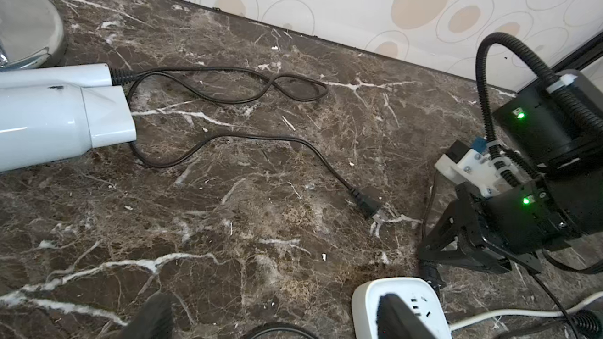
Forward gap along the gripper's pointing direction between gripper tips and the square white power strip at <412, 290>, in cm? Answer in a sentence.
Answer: The square white power strip at <412, 290> lies ahead of the gripper tips, along the gripper axis, by 16.2 centimetres.
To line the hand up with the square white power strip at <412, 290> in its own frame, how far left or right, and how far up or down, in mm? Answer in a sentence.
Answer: Aligning the claw with the square white power strip at <412, 290> in the gripper's frame takes 149 millimetres right and 197 millimetres down.
